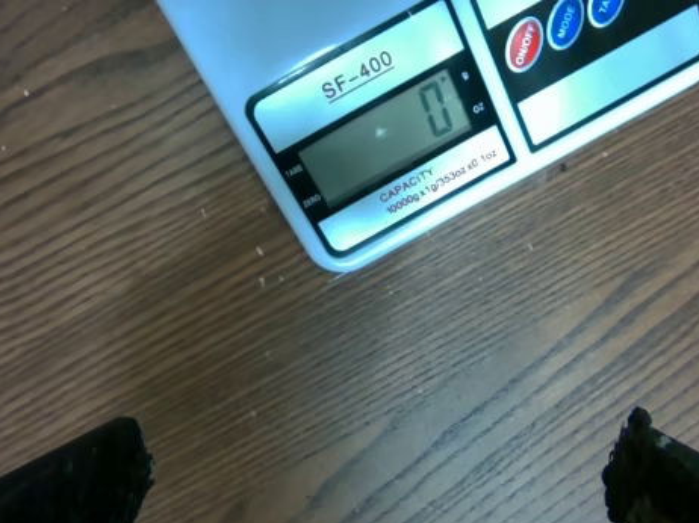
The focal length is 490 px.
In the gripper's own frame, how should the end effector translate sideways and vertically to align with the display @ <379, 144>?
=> 0.3 centimeters to the left, 4.1 centimeters up.
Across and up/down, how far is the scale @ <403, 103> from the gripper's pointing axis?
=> 0.5 centimeters to the right, 5.3 centimeters up.
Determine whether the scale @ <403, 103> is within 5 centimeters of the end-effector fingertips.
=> No.
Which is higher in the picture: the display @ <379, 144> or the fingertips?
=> The display @ <379, 144>.
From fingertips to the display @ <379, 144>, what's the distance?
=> ~9.2 centimeters.
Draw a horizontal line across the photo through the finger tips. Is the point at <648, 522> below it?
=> Yes.
